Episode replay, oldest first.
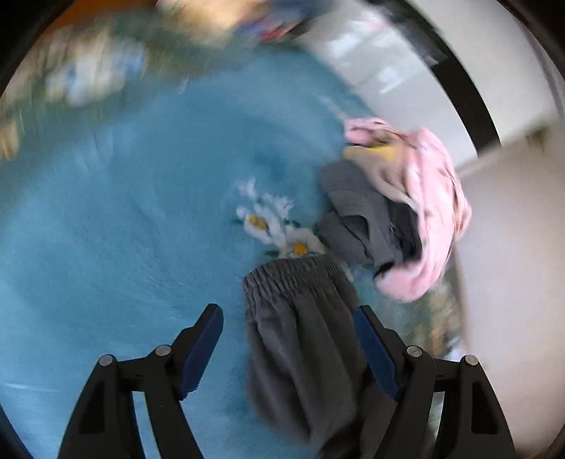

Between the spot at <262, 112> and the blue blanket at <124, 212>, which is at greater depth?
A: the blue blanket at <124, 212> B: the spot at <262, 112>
B
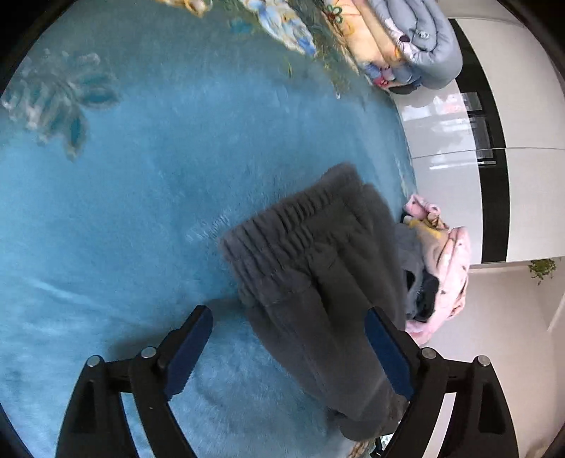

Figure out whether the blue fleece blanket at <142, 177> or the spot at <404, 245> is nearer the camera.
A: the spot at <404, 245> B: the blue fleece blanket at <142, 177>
B
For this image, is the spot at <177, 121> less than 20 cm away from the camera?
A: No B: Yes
B
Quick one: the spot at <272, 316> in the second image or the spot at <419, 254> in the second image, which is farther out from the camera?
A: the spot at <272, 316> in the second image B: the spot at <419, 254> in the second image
B
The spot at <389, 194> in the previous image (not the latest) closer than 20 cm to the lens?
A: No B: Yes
A
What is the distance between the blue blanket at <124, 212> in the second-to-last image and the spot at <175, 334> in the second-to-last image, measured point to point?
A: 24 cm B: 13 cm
B
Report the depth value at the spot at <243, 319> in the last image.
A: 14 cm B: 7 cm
A
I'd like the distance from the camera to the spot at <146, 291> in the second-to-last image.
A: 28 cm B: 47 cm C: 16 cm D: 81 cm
C
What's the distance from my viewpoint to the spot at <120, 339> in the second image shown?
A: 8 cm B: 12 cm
A
